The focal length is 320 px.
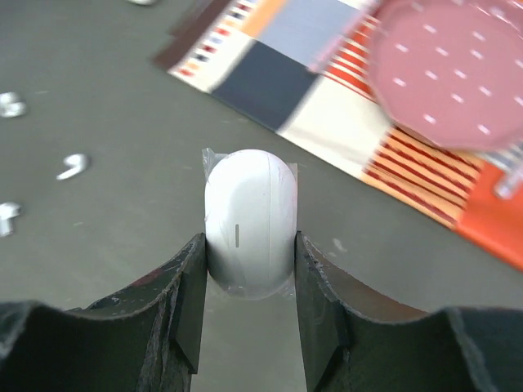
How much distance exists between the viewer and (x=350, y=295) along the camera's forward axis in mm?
82

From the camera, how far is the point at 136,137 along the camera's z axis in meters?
0.341

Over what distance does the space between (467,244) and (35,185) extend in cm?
43.2

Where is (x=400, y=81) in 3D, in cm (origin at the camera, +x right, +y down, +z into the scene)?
(14.5, -12.2, 33.1)

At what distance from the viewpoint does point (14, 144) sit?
34.7cm

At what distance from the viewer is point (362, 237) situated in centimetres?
30.0

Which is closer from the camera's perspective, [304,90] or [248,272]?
[248,272]

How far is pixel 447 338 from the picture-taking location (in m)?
0.038

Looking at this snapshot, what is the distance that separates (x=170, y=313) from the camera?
0.080 metres

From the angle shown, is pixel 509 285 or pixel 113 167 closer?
pixel 509 285

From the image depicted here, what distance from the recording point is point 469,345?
0.034m

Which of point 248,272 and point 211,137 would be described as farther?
point 211,137

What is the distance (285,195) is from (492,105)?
305mm

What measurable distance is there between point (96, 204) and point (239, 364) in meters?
0.208

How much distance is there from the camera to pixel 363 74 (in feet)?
1.130

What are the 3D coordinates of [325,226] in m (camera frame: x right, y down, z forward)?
(0.061, 0.027, 0.304)

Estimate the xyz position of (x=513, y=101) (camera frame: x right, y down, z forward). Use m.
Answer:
(0.253, -0.097, 0.317)

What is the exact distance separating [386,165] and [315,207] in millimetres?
82

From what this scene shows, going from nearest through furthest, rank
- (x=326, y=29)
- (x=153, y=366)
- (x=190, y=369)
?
(x=153, y=366)
(x=190, y=369)
(x=326, y=29)

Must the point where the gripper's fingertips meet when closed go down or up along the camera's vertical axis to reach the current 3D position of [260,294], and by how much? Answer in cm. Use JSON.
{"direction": "down", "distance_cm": 2.0}

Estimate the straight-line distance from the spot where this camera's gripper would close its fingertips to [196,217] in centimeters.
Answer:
17.5

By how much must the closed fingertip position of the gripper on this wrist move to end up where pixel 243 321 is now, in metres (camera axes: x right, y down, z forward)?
(-0.013, 0.090, 0.136)

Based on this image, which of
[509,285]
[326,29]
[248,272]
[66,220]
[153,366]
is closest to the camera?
[153,366]

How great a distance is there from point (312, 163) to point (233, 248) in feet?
0.688

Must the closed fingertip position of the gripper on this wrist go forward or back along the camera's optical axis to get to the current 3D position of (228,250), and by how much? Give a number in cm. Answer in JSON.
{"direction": "back", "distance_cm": 1.8}

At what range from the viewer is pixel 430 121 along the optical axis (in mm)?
316

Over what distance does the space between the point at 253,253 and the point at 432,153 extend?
262mm
